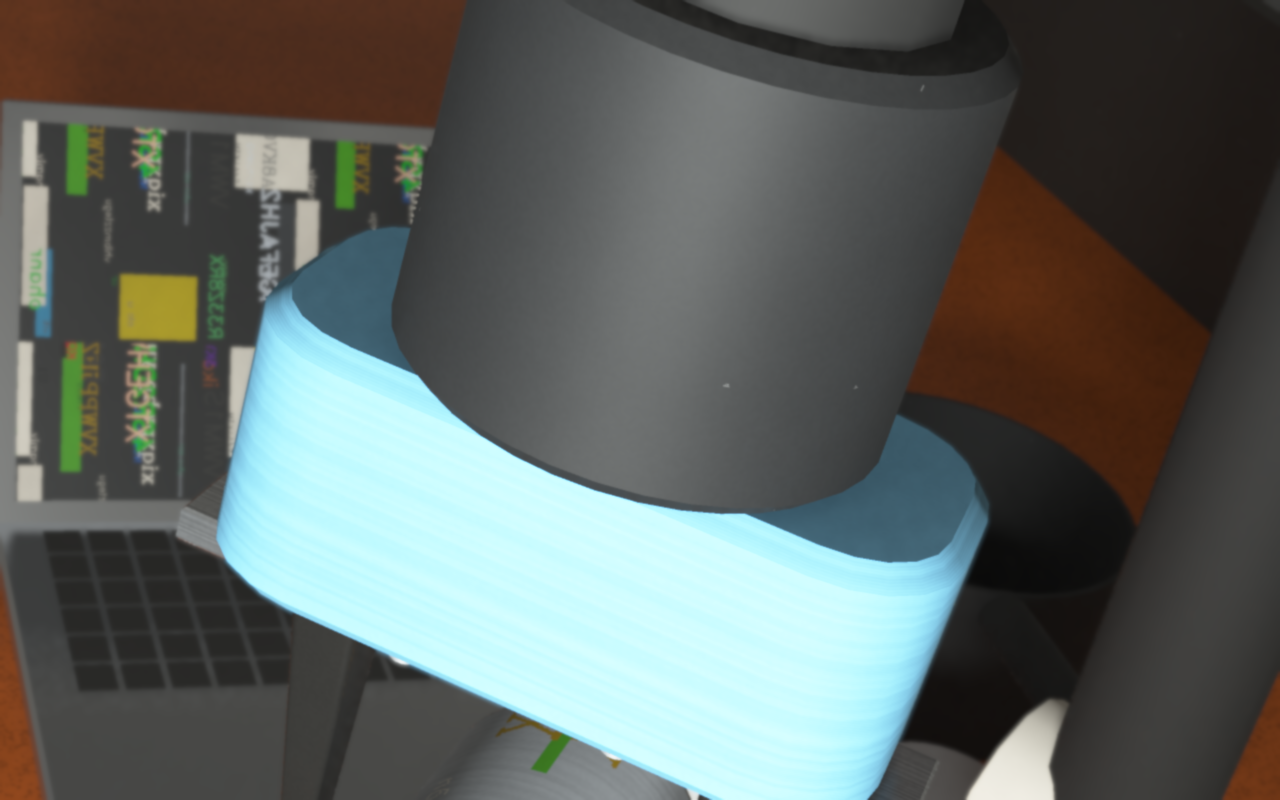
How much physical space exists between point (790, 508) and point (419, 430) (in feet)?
0.168

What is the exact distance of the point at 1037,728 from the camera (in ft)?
2.331

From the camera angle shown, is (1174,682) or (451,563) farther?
(1174,682)

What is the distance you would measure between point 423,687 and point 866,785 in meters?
0.673

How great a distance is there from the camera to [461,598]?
31.9cm

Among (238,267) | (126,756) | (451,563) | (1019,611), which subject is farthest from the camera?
(238,267)

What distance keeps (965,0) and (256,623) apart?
2.385 feet

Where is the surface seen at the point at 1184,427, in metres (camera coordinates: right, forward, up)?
(0.150, 0.632, -0.008)

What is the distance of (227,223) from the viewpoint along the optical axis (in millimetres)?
1047

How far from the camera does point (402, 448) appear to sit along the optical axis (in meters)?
0.313

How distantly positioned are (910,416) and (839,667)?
2.761 feet

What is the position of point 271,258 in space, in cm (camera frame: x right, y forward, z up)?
(-16.9, 105.5, 6.5)

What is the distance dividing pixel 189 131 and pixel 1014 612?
1.394 feet

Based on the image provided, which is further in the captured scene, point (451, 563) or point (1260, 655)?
point (1260, 655)

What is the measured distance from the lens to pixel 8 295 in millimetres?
1009

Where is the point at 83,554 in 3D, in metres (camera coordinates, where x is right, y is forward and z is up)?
(-0.244, 1.005, -0.068)

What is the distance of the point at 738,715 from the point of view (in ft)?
1.022

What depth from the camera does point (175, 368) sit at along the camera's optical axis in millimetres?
1039

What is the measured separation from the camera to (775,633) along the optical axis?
1.000 ft

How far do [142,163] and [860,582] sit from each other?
2.568 feet

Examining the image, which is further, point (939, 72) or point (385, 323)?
point (385, 323)

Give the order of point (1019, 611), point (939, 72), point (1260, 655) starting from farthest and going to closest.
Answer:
1. point (1019, 611)
2. point (1260, 655)
3. point (939, 72)

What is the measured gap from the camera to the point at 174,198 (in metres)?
1.036
